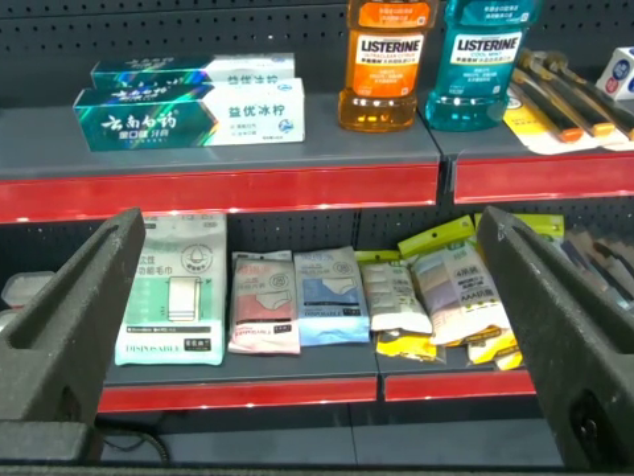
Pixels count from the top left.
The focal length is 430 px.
what depth is the spot at pixel 330,388 at
A rough figure will do. Say it as you would aloud.
Seventy centimetres

what depth is the spot at pixel 259,426 at
A rough figure will do. Say it as you would aloud.
One hundred centimetres

what depth is the teal toothpaste boxes located at 192,119 at
A rough figure will do. Say it as you would aloud.
Thirty-nine centimetres

what depth is the spot at pixel 514,144 at
A rough figure will do. Say it as you would aloud.
Forty-two centimetres

what depth is the spot at pixel 157,358 at
A rough figure will do. Say it as you would aloud.
Sixty-nine centimetres

